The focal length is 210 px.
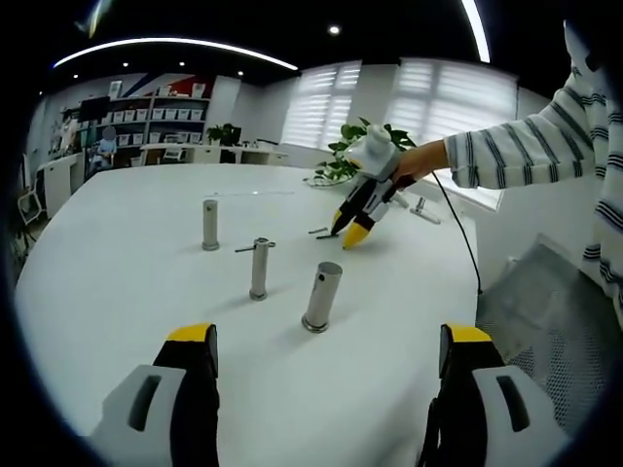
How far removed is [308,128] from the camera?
350.7 cm

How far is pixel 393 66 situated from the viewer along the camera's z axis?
84.61 inches

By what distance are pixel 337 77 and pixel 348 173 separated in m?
3.33

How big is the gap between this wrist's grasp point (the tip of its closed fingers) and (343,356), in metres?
0.06

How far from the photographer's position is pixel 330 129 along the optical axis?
3.17m

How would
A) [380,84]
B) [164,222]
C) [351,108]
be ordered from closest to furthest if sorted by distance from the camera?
[164,222]
[380,84]
[351,108]

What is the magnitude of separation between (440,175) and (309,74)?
11.291ft

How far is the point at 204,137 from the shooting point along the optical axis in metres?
3.93

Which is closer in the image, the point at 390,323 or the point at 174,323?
the point at 174,323

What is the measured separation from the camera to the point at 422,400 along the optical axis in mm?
118

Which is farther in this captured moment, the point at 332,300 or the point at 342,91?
the point at 342,91

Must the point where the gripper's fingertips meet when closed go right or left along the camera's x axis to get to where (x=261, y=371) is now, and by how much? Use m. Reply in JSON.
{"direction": "left", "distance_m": 0.051}

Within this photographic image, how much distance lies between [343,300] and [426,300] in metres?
0.13

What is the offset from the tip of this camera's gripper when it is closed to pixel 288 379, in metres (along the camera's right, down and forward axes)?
(-0.031, 0.046, 0.008)

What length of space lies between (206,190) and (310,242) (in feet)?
1.16

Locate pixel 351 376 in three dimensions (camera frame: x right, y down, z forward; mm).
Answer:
(21, 110, 138)

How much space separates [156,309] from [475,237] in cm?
111.1

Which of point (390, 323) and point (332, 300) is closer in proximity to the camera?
point (332, 300)

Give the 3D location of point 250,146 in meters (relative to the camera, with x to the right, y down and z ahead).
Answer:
(-1.394, -1.696, 3.374)

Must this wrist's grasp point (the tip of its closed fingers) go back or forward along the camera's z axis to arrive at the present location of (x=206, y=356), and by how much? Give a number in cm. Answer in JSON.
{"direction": "back", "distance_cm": 4.7}

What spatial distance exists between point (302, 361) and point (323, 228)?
0.994ft

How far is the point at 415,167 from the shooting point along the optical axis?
11.58 inches

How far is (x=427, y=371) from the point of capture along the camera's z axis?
5.80 inches

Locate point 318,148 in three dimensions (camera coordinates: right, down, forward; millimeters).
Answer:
(-126, -1570, 3378)

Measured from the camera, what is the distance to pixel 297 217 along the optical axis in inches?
17.35

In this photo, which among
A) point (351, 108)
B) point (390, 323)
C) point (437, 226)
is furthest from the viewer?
point (351, 108)

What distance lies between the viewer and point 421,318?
221mm
